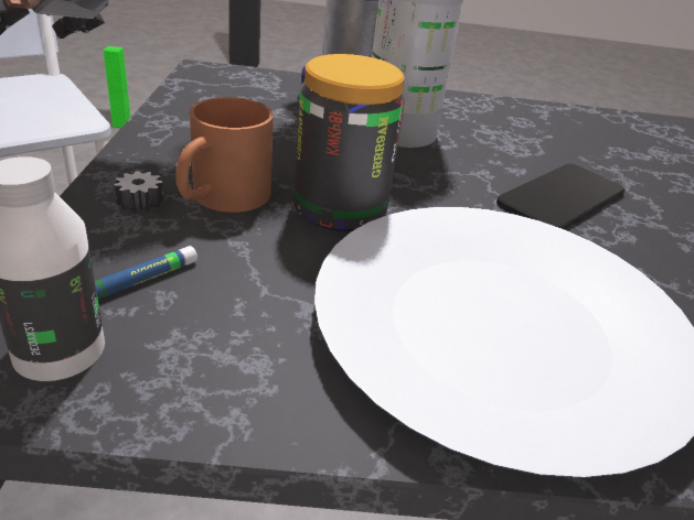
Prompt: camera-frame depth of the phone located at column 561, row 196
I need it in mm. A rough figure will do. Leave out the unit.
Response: 591

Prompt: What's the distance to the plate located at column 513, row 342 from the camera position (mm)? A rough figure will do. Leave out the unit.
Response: 415

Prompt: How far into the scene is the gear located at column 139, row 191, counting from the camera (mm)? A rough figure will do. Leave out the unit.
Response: 500

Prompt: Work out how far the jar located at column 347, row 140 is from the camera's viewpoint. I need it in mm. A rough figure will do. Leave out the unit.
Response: 458

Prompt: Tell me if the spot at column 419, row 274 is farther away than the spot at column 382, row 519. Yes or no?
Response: No

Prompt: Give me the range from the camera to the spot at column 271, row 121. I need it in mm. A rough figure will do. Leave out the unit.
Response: 503

